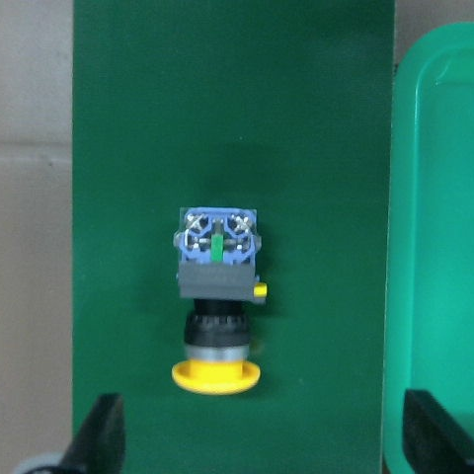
Prompt: To put the yellow cap at (203, 377) where the green tray at (463, 330) is, should it go right or left in the photo?
Response: right

Prompt: Is the yellow cap at (203, 377) wider than 3 cm in width? Answer yes or no.
Response: no

